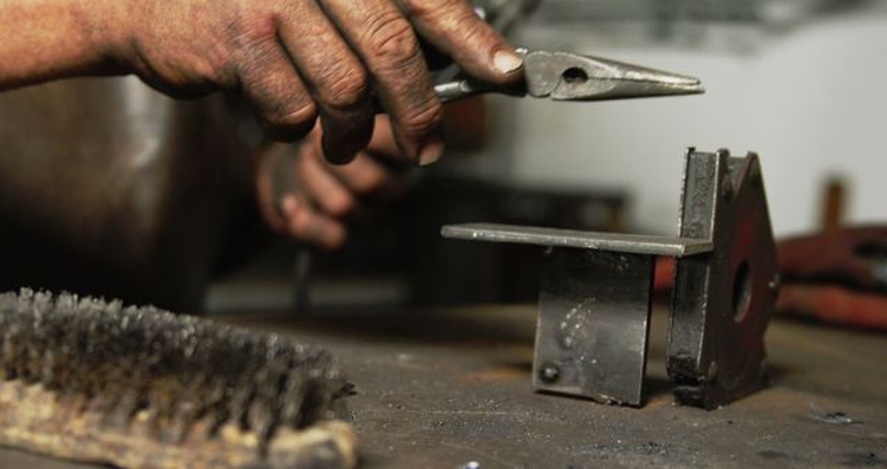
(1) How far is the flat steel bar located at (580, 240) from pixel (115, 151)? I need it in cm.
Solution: 37.5
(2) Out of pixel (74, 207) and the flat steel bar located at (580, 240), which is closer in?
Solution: flat steel bar located at (580, 240)
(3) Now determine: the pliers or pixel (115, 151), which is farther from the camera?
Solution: pixel (115, 151)
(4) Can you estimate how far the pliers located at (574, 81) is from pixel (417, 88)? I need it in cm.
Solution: 5.9
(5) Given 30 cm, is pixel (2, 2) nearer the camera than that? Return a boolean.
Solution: false
